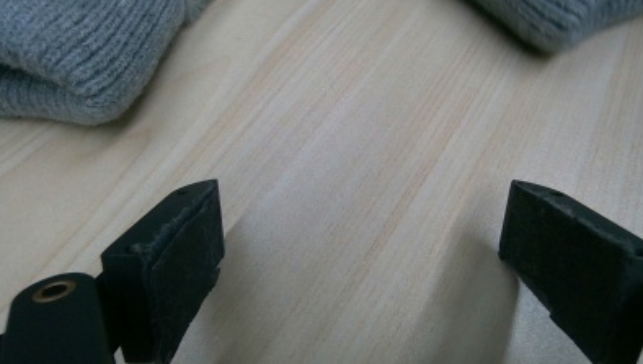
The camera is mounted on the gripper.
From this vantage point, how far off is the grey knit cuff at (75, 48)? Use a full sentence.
From the viewpoint of this photo, the grey knit cuff at (75, 48) is 10.2 centimeters away.
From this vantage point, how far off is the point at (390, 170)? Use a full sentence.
From the viewpoint of this photo, the point at (390, 170) is 11.7 centimeters away.
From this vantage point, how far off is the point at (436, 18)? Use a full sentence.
From the viewpoint of this photo, the point at (436, 18) is 15.0 centimeters away.
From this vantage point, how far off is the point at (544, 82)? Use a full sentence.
From the viewpoint of this photo, the point at (544, 82) is 13.2 centimeters away.
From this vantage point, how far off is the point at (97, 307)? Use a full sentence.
From the viewpoint of this photo, the point at (97, 307) is 5.5 centimeters away.
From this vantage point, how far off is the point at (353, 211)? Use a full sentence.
From the viewpoint of this photo, the point at (353, 211) is 11.0 centimeters away.
